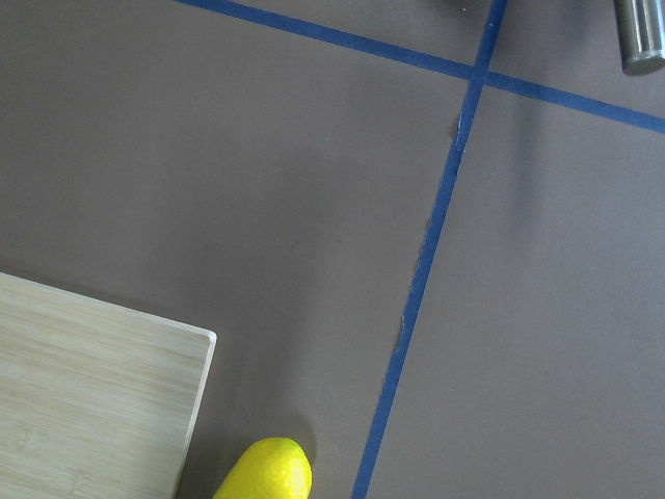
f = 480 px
<question>Checking: how far is the spot at pixel (337, 401) from my camera right now, in m? Tell me briefly.</question>
<answer>The range from the camera to the spot at pixel (337, 401) is 0.341 m.</answer>
<question>Quick sanity check: the spot at pixel (108, 460) more than 0.6 m out from the camera? Answer yes or no.</question>
<answer>no</answer>
<question>Say the depth of the spot at pixel (576, 61). Give it in m. Tell me briefly.</question>
<answer>The z-distance from the camera to the spot at pixel (576, 61) is 0.337 m.</answer>
<question>Is the camera more than 0.8 m away from the spot at pixel (197, 292)? Answer yes or no.</question>
<answer>no</answer>
